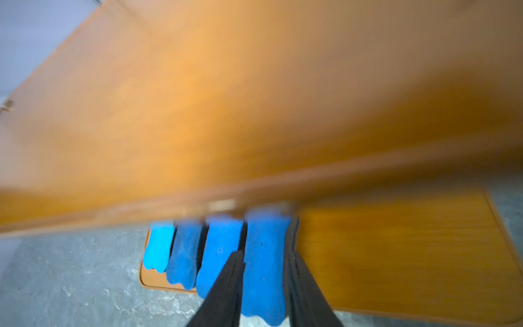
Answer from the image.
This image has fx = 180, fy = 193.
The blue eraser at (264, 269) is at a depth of five inches.
